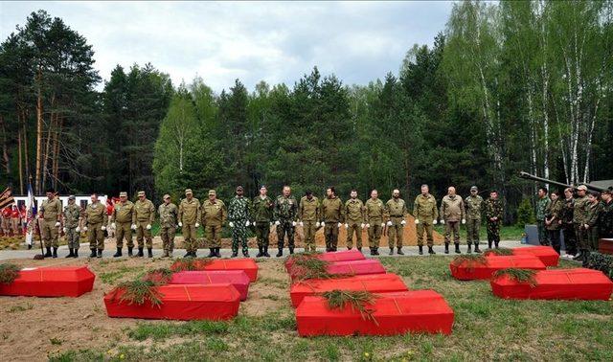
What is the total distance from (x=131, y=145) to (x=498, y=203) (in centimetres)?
3986

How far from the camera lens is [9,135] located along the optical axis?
36.7m

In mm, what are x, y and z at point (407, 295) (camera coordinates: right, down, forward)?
(1331, 1508, 6297)

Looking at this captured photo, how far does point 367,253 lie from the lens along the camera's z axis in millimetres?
14461

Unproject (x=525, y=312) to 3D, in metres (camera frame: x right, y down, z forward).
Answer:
(3.26, 1.96, 7.11)

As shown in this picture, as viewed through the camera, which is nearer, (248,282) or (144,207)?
(248,282)

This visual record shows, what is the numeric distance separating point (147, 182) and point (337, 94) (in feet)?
81.2

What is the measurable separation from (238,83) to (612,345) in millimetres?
42440

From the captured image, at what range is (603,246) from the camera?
9.92m

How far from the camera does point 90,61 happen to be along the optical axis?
35531 millimetres

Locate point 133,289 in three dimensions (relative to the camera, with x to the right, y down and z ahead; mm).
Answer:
(-2539, 1597, 7020)

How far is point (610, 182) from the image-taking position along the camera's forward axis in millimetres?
22047

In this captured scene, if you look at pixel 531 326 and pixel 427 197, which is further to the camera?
pixel 427 197

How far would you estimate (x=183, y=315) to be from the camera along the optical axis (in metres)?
6.86

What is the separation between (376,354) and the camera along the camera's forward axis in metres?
5.37

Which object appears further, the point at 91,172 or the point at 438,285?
the point at 91,172

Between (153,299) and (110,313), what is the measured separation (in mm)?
838

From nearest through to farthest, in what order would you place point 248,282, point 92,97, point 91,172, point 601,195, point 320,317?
point 320,317
point 248,282
point 601,195
point 92,97
point 91,172

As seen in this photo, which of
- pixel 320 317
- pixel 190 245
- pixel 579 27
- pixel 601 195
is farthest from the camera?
pixel 579 27

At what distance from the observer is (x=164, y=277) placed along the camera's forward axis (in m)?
7.82

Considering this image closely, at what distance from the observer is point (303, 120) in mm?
29203

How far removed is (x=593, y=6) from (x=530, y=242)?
15.5 metres

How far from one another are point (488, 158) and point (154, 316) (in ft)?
83.7
